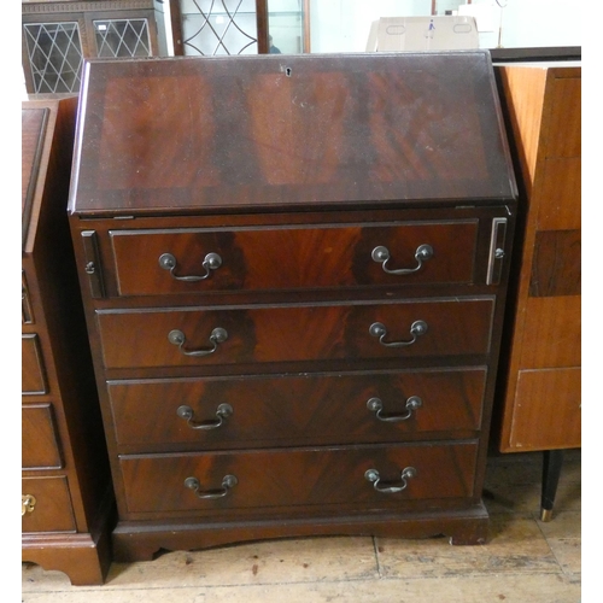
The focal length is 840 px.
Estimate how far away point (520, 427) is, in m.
1.803
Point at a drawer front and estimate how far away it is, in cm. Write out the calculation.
Location: (296, 334)
Edge pixels: (104, 341), (491, 323)
Apparent size = sqrt((491 - 104)^2 + (341 - 323)^2) = 387 px
Actual size: about 77.7 cm
Distance from the camera = focal length * actual size / apparent size = 840 * 77.7 / 387 = 168.7 cm
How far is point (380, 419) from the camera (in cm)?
175.3
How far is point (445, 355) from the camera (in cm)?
171.6
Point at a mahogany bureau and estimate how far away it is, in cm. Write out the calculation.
Location: (293, 291)
Edge pixels: (293, 533), (297, 56)
Apparent size = sqrt((297 - 293)^2 + (533 - 56)^2) = 477 px
Actual size: about 94.3 cm
Distance from the camera = focal length * actual size / apparent size = 840 * 94.3 / 477 = 166.1 cm
